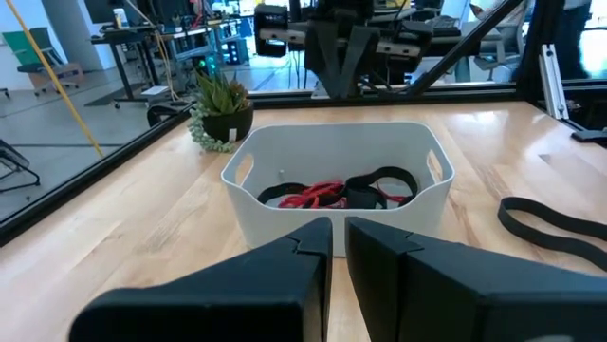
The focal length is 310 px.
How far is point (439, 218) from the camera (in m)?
0.262
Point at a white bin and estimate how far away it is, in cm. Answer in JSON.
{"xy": [308, 155], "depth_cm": 37.3}
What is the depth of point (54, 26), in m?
4.561
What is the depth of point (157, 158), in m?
0.520
